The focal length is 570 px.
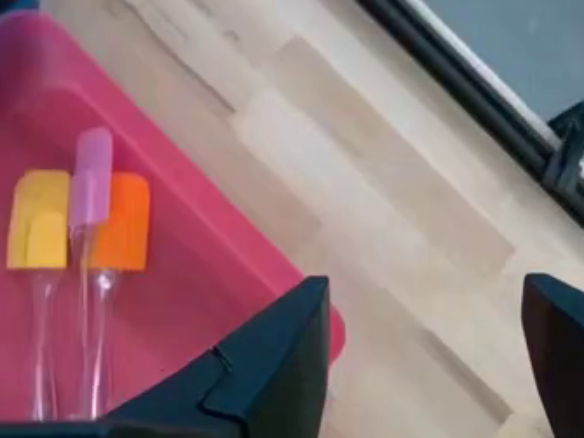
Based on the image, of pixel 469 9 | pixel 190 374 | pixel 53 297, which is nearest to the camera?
pixel 190 374

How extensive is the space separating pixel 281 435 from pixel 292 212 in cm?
31.5

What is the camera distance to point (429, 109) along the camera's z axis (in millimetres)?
411

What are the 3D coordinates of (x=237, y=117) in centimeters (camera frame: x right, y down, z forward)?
(-3.5, -6.9, 39.6)

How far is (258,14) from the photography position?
413mm

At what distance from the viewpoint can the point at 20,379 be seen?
0.349m

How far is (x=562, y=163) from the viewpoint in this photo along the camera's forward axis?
1.261 feet

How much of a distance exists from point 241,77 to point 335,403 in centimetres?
22.7

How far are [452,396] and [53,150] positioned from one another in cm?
30.0

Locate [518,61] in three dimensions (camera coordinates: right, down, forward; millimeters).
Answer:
(588, -409, 1393)

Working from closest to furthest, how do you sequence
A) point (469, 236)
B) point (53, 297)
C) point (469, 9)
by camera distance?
point (53, 297) < point (469, 236) < point (469, 9)

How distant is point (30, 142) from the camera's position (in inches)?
14.88

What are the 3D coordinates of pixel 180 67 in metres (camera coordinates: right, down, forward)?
(-0.074, -0.103, 0.399)

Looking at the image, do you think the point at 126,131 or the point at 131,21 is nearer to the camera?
the point at 126,131

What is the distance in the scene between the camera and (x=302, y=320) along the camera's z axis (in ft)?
0.279

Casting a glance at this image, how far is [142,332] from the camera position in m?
0.361

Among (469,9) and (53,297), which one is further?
(469,9)

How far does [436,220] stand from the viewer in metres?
0.394

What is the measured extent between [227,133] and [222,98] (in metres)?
0.025

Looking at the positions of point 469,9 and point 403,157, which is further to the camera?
point 469,9

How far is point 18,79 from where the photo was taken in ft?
1.203

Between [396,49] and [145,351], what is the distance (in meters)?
0.271

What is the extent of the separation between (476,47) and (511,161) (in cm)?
109.6
